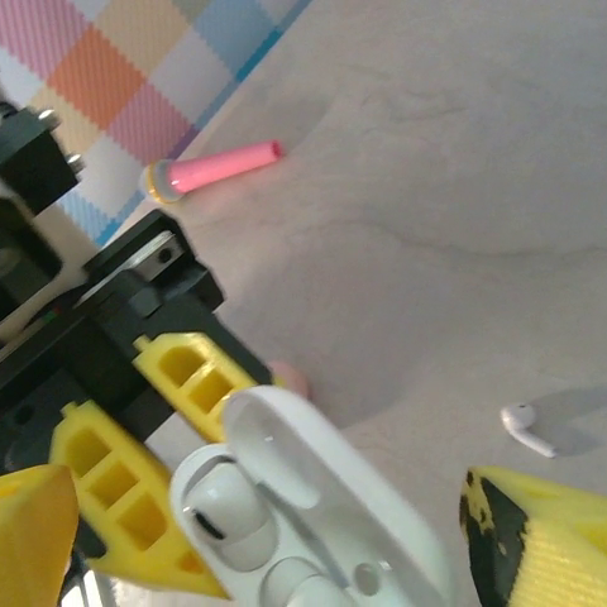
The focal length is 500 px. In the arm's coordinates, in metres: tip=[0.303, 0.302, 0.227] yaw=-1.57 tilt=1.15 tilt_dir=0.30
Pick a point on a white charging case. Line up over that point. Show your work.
White charging case: pixel (344, 521)
Going straight down, the gripper lands at: (301, 505)
Error right in the image ≈ 0.009 m
Error up in the image ≈ -0.003 m
Image right, in the arm's axes = (cos(yaw), sin(yaw)) = (cos(-1.57), sin(-1.57)) = (0.001, -1.000)
Image up, in the arm's axes = (-sin(yaw), cos(yaw)) = (1.000, 0.001)
Move = error right · image right + error up · image up = 0.009 · (0.001, -1.000) + (-0.003) · (1.000, 0.001) = (-0.003, -0.009) m
Goal = tip + move = (0.303, 0.302) + (-0.003, -0.009) = (0.300, 0.293) m
Length of the move = √((-0.003)² + (-0.009)²) = 0.009 m
Already lined up (within 0.02 m)? 0.009 < 0.02, so yes
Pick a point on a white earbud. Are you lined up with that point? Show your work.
White earbud: pixel (517, 417)
Going straight down, the gripper lands at: (301, 505)
Error right in the image ≈ 0.025 m
Error up in the image ≈ 0.076 m
Image right, in the arm's axes = (cos(yaw), sin(yaw)) = (cos(-1.57), sin(-1.57)) = (0.001, -1.000)
Image up, in the arm's axes = (-sin(yaw), cos(yaw)) = (1.000, 0.001)
Move = error right · image right + error up · image up = 0.025 · (0.001, -1.000) + 0.076 · (1.000, 0.001) = (0.076, -0.025) m
Goal = tip + move = (0.303, 0.302) + (0.076, -0.025) = (0.379, 0.277) m
Length of the move = √(0.076² + (-0.025)²) = 0.080 m
Lined up (within 0.02 m)? 0.080 ≥ 0.02, so no
